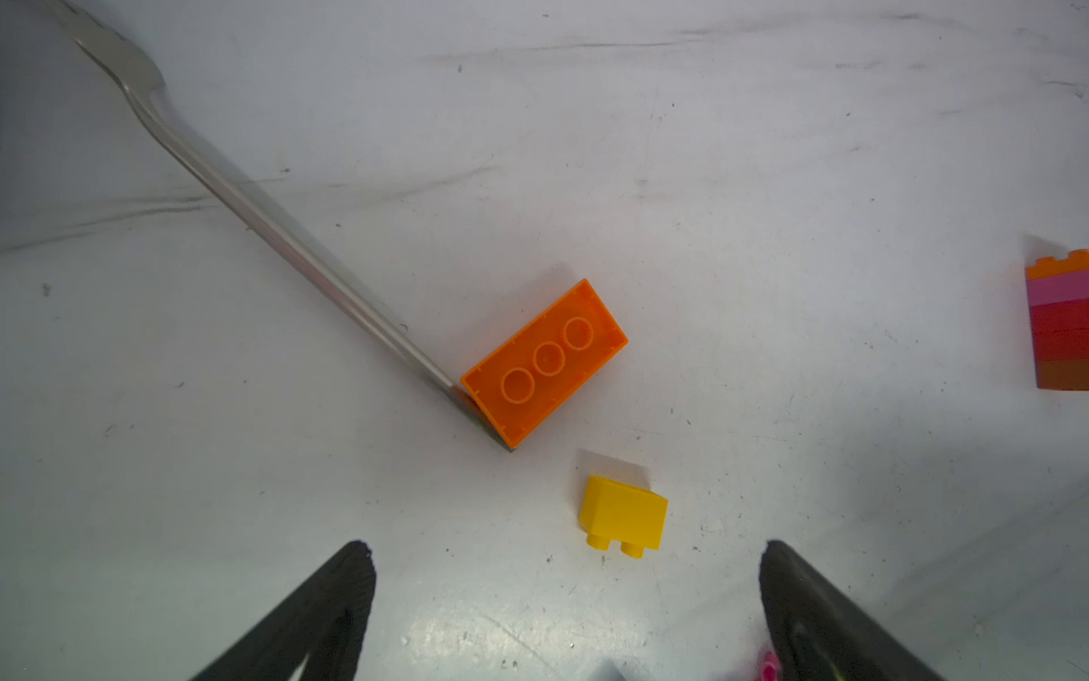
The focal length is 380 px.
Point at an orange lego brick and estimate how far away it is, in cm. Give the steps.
Location: (542, 365)
Opposite edges: (485, 414), (610, 314)
Size in the image = √((610 - 485)² + (414 - 314)²) = 160 px
Actual size ≈ 6.3 cm
Depth = focal length × actual size / size in the image = 380 × 6.3 / 160 = 15.0 cm
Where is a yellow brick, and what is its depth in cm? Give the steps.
Location: (621, 514)
Opposite edges: (581, 508), (663, 529)
Size in the image = √((663 - 581)² + (529 - 508)²) = 85 px
Actual size ≈ 3.4 cm
Depth = focal length × actual size / size in the image = 380 × 3.4 / 85 = 15.2 cm
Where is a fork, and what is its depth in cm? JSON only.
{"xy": [122, 60], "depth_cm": 12.7}
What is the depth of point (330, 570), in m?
0.082
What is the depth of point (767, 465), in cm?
19.5
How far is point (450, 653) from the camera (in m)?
0.141
